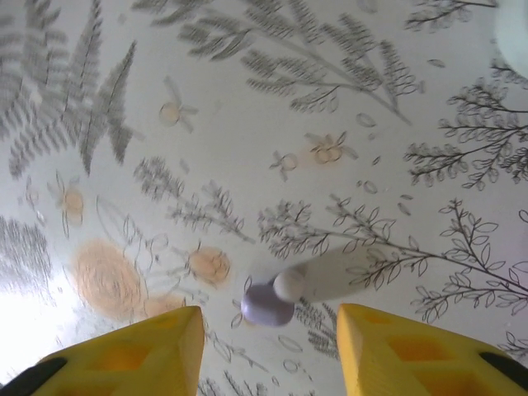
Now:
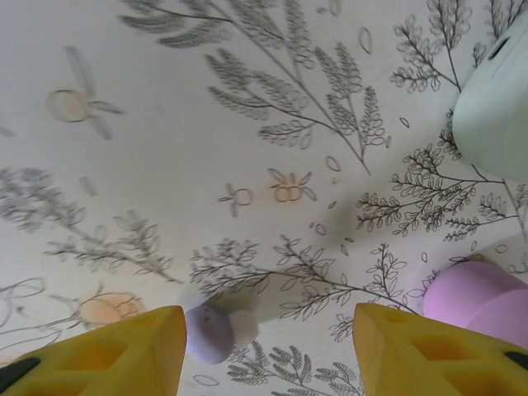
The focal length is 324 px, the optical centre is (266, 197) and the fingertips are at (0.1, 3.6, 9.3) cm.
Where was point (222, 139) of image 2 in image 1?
[263, 116]
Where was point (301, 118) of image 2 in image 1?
[324, 85]
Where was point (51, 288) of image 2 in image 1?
[171, 242]
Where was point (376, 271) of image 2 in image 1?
[454, 235]
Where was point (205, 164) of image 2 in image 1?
[255, 138]
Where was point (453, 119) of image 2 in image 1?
[499, 44]
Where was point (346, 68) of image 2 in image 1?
[354, 31]
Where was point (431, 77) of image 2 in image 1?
[456, 9]
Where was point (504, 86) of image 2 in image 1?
out of view
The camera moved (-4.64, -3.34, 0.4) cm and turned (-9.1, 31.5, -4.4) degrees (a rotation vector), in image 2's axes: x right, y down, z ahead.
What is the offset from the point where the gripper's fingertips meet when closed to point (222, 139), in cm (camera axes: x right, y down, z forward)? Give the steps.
In image 1: (263, 116)
Lens distortion: small
Without the rotation = (263, 116) rotated by (9.1, -31.5, 4.4) degrees = (67, 29)
Shift in x = 67 − 222 = -155 px
Pixels from centre = 67 − 266 = -199 px
Depth = (focal length × move right − pixels from centre × move ahead) / shift = (324 × (-4.64) − (-199) × 0.4) / (-155) = (-1503.36 − (-79.6)) / (-155) = -1423.76 / (-155) = 9.2 cm
Right of the camera = (x − centre x) × depth / focal length = (222 − 266) × 9.2 / 324 = -1.2 cm
Down from the camera = (y − centre y) × depth / focal length = (139 − 197) × 9.2 / 324 = -1.6 cm
From the fingertips = (right, down, depth) − fingertips = (-1.2, -1.6, 9.2) − (0.1, 3.6, 9.3) = (-1.3, -5.2, -0.1) cm
Between the fingers? no
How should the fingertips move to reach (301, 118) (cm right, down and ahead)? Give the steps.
In image 1: (324, 85)
Lens distortion: small
Without the rotation = (324, 85) rotated by (9.1, -31.5, 4.4) degrees = (149, 13)
Shift in x = 149 − 301 = -152 px
Pixels from centre = 149 − 266 = -117 px
Depth = (focal length × move right − pixels from centre × move ahead) / shift = (324 × (-4.64) − (-117) × 0.4) / (-152) = (-1503.36 − (-46.8)) / (-152) = -1456.56 / (-152) = 9.6 cm
Right of the camera = (x − centre x) × depth / focal length = (301 − 266) × 9.6 / 324 = 1.0 cm
Down from the camera = (y − centre y) × depth / focal length = (118 − 197) × 9.6 / 324 = -2.3 cm
From the fingertips = (right, down, depth) − fingertips = (1.0, -2.3, 9.6) − (0.1, 3.6, 9.3) = (0.9, -5.9, 0.3) cm
Between the fingers? no
